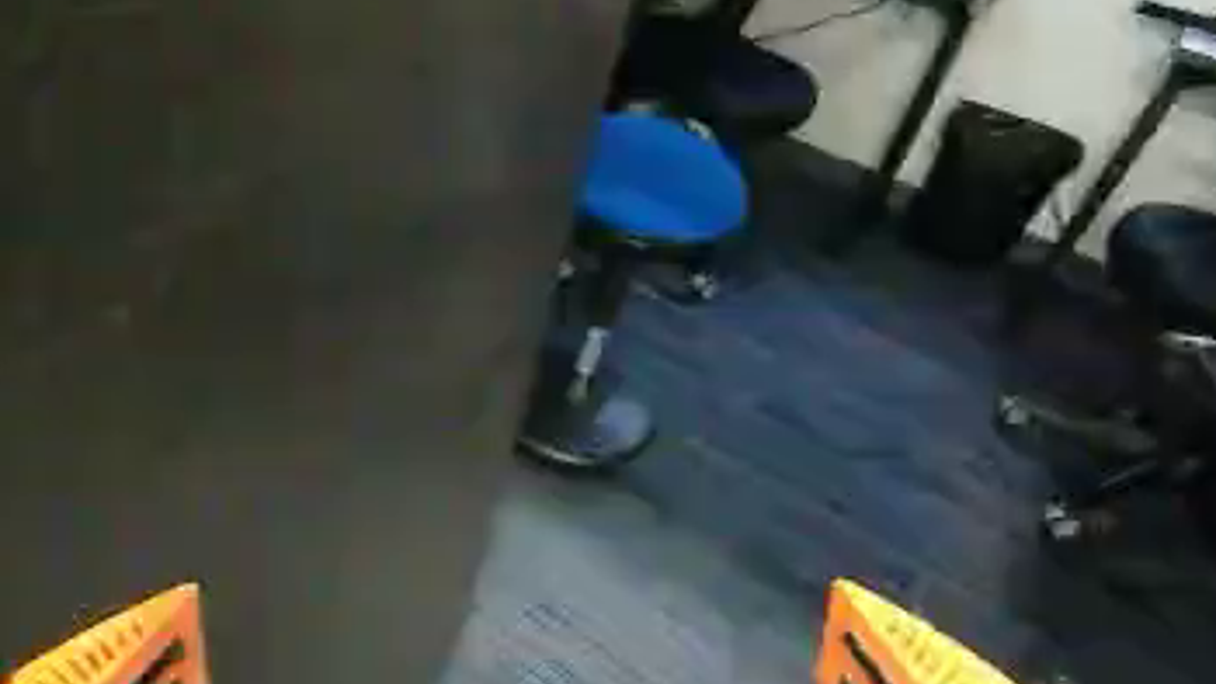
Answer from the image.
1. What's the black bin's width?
Approximately 1.1 feet.
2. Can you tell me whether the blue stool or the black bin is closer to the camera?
The blue stool.
